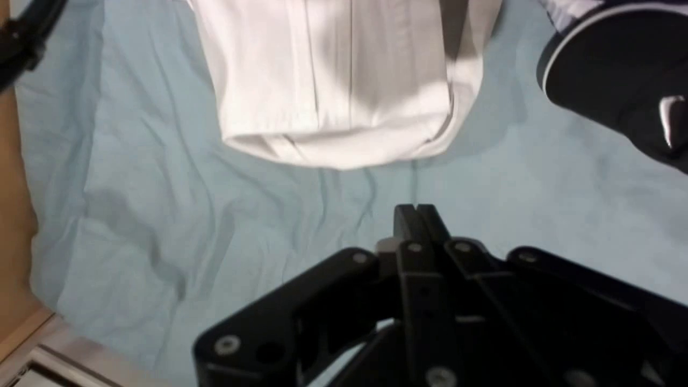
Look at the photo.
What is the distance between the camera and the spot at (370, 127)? 34.9 cm
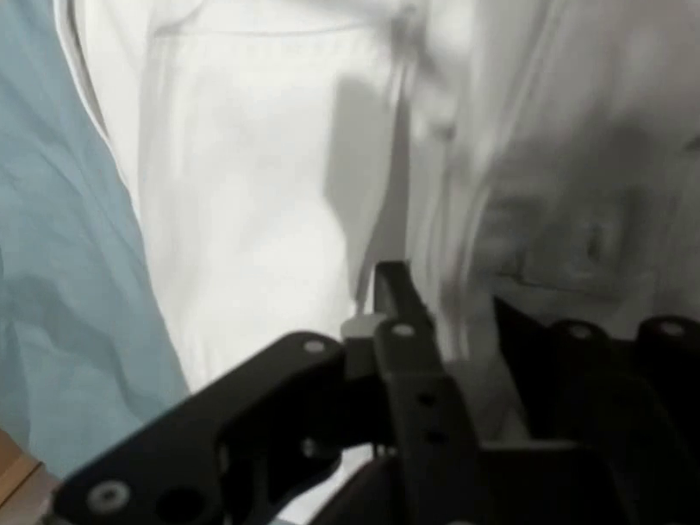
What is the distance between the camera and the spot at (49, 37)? 35.4 cm
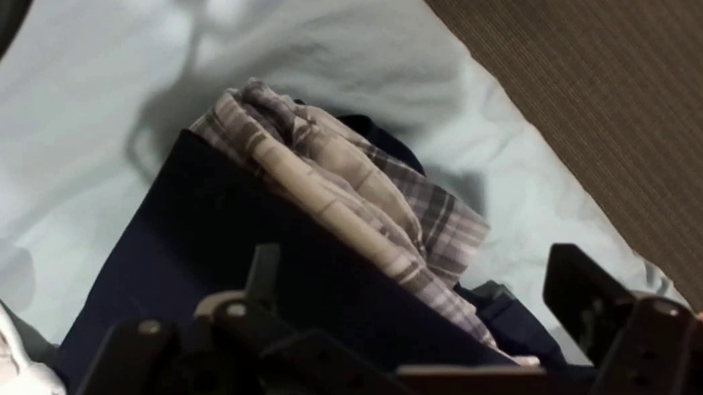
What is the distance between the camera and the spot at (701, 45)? 123.9 cm
